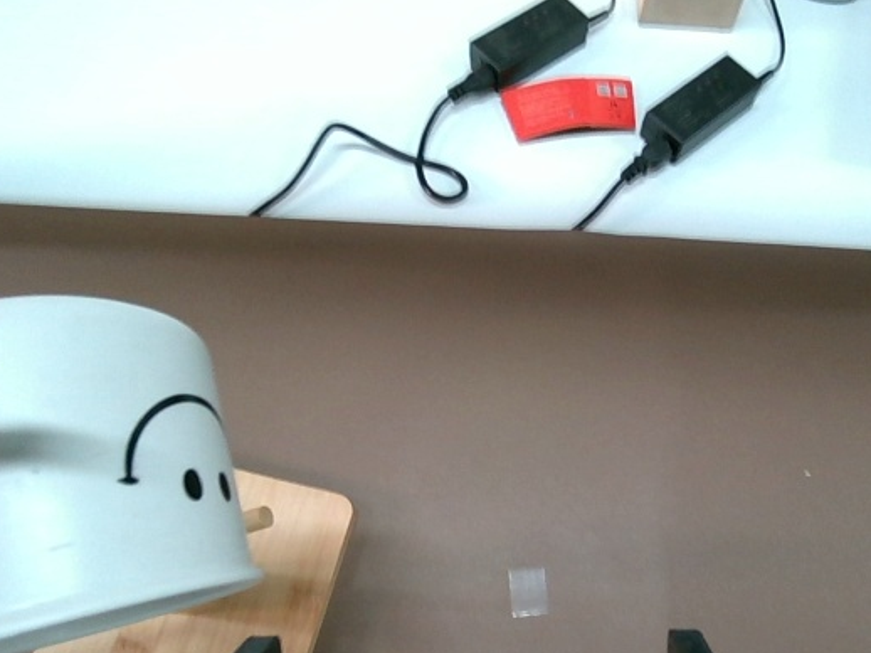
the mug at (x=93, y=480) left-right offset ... Left 0.10 metres
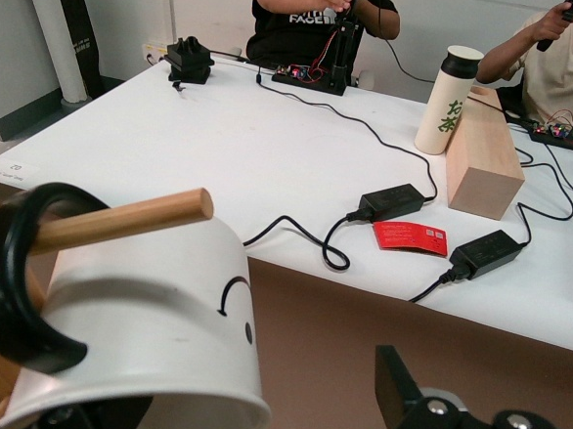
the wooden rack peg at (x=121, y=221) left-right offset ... Left 0.04 metres
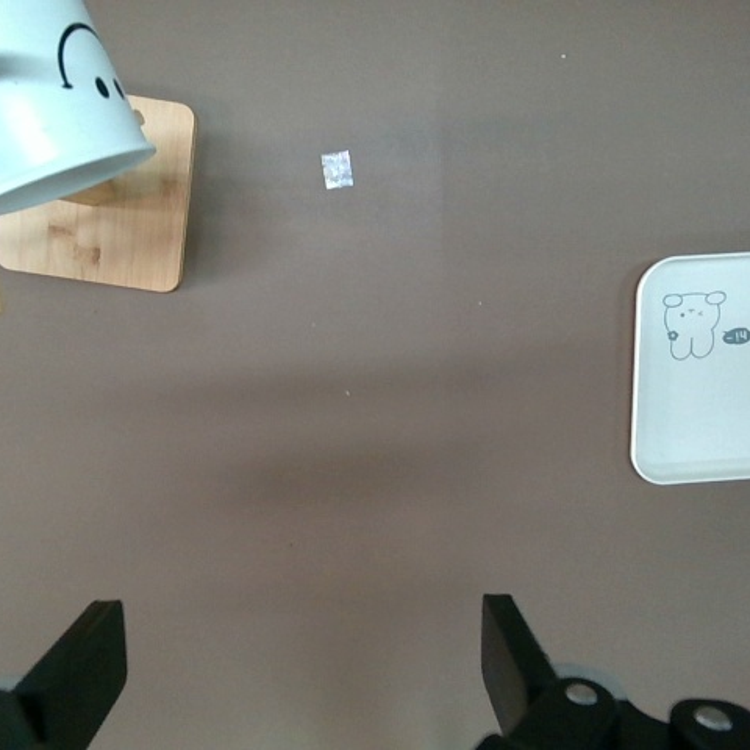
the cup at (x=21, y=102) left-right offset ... Left 0.13 metres
